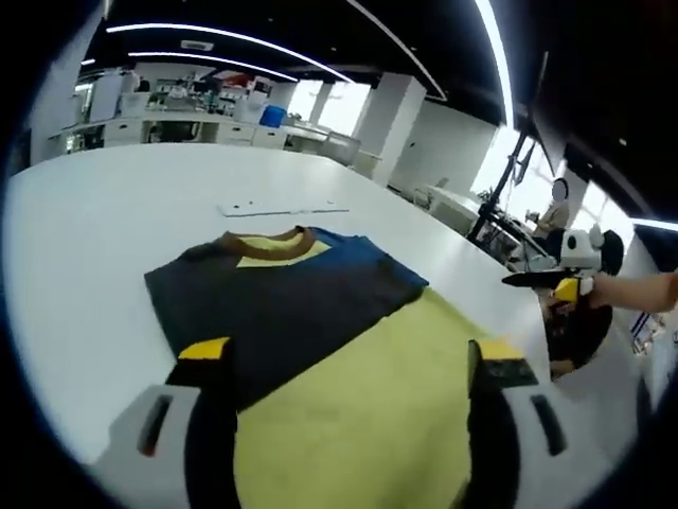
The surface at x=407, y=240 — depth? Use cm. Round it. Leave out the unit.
50

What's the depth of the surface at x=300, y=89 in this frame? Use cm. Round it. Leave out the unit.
581

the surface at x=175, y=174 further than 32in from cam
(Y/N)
N

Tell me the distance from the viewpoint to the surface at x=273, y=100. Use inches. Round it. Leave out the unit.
238

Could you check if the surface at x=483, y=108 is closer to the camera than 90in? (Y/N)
N

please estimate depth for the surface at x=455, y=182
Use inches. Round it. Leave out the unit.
172

